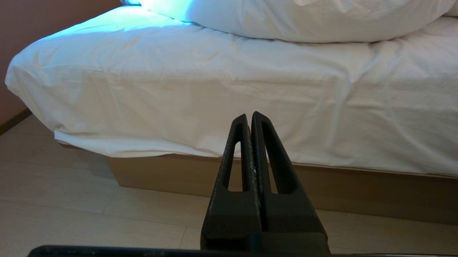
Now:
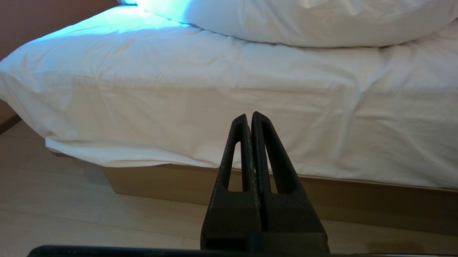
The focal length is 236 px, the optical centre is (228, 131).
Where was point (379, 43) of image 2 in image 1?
[369, 38]
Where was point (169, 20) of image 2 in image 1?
[172, 18]
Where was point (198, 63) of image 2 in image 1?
[200, 58]
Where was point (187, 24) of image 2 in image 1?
[189, 22]
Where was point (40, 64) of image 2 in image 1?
[51, 59]
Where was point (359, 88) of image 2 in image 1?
[349, 79]
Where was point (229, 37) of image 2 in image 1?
[230, 34]
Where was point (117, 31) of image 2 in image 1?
[123, 29]
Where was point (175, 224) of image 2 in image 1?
[178, 215]
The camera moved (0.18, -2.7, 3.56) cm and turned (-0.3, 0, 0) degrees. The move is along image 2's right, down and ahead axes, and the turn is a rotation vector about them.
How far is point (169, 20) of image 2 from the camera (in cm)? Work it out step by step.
In image 1: (172, 18)
Lens distortion: small
With the camera's turn undone = (172, 18) rotated by (0.3, 0, 0) degrees = (172, 16)
Parallax in y = 16 - 20 = -4 px, too small to triangulate
Estimated depth: about 78.3 cm
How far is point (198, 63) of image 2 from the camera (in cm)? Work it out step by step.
In image 1: (200, 58)
Lens distortion: small
With the camera's turn undone = (200, 58) rotated by (0.3, 0, 0) degrees = (200, 57)
Parallax in y = 57 - 63 = -6 px, too small to triangulate
Estimated depth: about 51.8 cm
